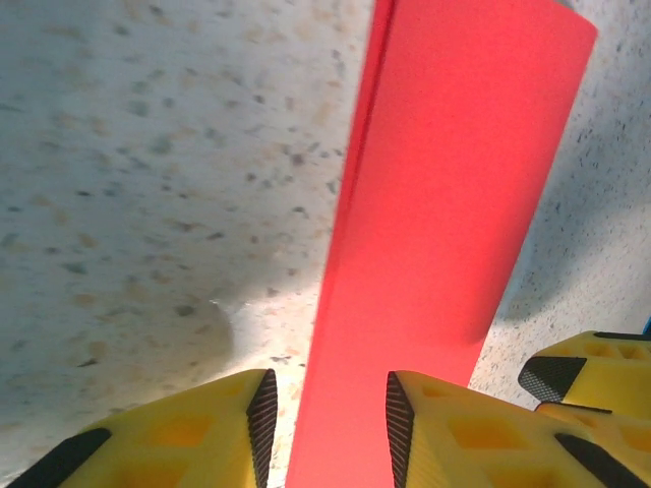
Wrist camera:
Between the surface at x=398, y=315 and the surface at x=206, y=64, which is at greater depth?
The surface at x=398, y=315

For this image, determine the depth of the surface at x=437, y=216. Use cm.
Roughly 12.7 cm

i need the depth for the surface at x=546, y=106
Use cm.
Roughly 14.2 cm

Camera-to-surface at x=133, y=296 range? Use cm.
Roughly 7.7 cm

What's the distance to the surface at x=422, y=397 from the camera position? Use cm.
Roughly 7.4 cm

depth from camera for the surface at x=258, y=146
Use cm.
Roughly 8.1 cm

